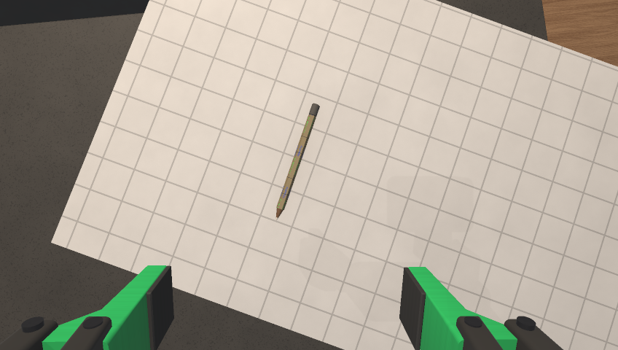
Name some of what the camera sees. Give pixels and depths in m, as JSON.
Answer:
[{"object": "pencil", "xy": [296, 159], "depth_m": 0.397}]

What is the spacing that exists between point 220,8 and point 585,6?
1215 mm

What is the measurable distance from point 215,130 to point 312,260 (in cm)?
19.1

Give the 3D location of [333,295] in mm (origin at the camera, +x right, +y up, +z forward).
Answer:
(28, -140, 398)

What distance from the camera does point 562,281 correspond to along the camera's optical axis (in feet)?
1.327

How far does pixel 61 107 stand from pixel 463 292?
1.699 ft

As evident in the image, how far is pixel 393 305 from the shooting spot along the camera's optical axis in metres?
0.399

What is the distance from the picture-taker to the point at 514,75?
0.417m

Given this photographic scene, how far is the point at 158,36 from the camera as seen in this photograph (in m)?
0.410

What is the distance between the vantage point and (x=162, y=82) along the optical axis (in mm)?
407

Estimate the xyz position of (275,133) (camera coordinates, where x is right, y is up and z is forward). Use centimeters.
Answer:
(-4.0, 5.0, 40.7)

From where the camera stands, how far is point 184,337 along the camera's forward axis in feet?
1.288

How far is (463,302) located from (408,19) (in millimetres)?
343

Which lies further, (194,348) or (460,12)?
(460,12)

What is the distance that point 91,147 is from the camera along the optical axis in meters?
0.402

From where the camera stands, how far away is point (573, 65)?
41.9 cm
